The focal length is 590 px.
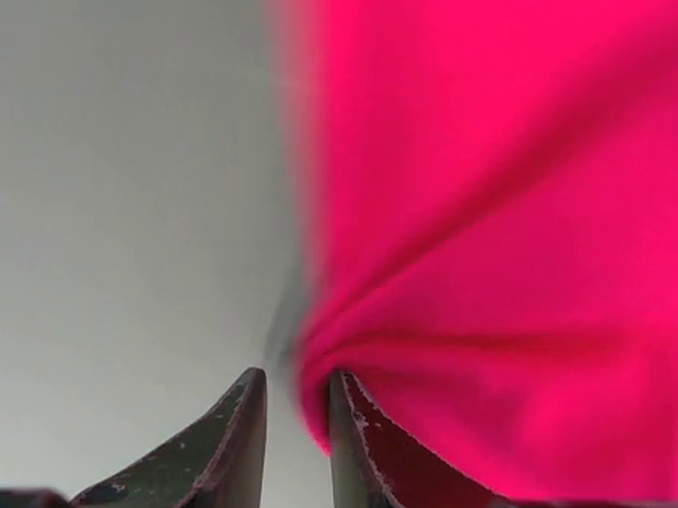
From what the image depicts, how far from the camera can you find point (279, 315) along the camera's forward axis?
0.147m

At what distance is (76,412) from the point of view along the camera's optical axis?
172 millimetres

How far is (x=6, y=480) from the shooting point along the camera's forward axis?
7.41 inches

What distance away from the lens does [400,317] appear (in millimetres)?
138

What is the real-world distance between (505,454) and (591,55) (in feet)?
0.304

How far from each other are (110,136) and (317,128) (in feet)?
0.165

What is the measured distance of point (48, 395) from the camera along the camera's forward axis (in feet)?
0.562

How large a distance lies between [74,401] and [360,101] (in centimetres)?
12.1

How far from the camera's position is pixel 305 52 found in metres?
0.124

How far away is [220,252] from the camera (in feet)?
0.473

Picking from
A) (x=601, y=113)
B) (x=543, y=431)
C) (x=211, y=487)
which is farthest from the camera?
(x=543, y=431)

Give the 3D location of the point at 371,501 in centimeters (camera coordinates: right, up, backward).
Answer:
(0.4, -3.0, -6.9)

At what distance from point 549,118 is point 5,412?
0.574 feet

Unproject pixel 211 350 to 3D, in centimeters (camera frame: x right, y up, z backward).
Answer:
(-3.4, -2.6, -15.4)

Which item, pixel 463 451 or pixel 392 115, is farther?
pixel 463 451

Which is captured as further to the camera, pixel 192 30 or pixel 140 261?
pixel 140 261

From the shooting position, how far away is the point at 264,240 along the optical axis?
141mm

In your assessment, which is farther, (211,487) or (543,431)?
(543,431)

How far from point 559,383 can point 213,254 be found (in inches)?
3.46

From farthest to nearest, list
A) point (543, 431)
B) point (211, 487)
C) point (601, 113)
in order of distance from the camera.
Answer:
point (543, 431)
point (601, 113)
point (211, 487)

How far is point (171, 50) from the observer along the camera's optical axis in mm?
130

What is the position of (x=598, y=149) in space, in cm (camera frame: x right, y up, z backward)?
(5.2, 2.1, -12.2)
